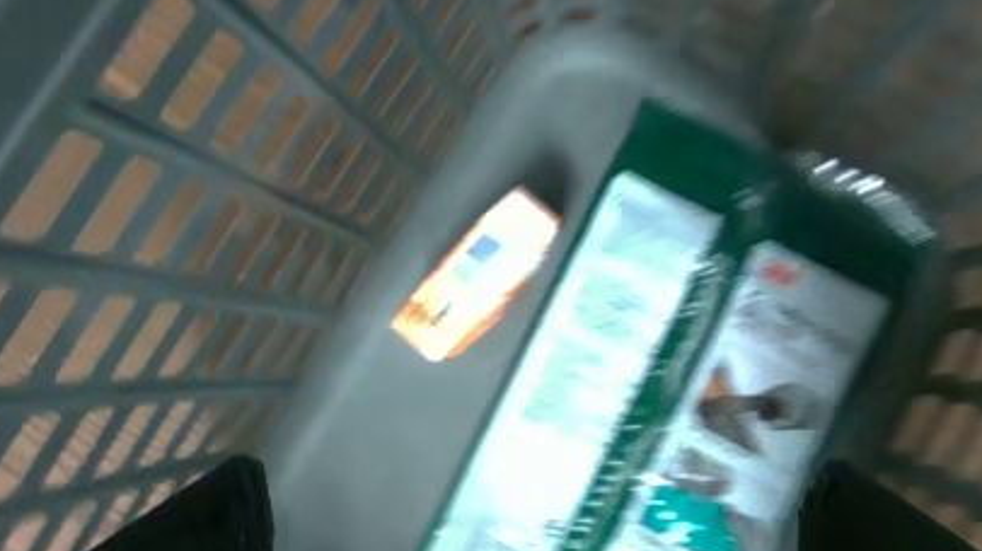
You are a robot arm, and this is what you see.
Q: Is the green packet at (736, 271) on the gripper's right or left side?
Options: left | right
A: right
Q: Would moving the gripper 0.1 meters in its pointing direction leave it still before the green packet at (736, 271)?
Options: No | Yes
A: Yes
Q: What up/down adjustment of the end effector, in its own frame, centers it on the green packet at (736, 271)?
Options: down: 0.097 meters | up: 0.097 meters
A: down: 0.097 meters
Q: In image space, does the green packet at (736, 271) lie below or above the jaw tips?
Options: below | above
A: above
